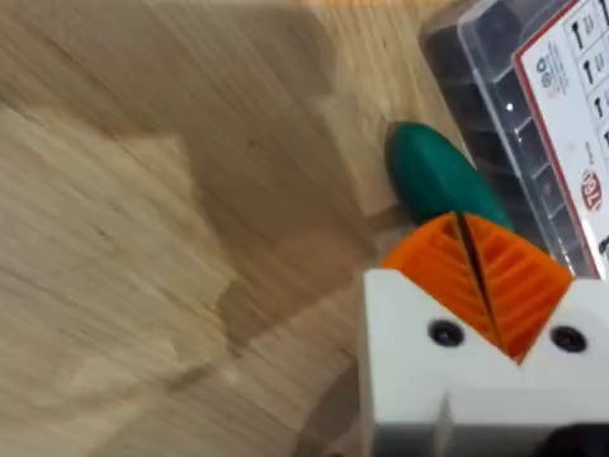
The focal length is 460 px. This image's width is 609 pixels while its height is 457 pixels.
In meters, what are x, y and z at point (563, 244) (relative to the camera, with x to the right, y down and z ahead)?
(0.129, 0.008, 0.220)

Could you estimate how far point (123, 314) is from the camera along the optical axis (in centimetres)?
16.7

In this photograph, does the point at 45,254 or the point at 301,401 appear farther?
the point at 301,401

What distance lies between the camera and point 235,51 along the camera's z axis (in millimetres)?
167

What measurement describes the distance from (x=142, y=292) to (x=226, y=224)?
0.125 feet

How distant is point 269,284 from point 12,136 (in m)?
0.10

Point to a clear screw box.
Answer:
(574, 127)

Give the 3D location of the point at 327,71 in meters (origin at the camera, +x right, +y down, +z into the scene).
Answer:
(0.010, -0.062, 0.184)

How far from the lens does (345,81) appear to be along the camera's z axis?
0.19 metres

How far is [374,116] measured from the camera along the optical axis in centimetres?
19.7

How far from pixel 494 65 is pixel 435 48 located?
0.03 metres

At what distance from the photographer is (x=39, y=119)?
146 millimetres

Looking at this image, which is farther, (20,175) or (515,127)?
(515,127)

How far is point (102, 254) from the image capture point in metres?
0.16

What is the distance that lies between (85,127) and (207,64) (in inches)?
1.77

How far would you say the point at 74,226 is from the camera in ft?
0.51

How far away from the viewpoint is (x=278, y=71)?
17.5cm

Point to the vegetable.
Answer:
(438, 172)

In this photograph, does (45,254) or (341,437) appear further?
(341,437)
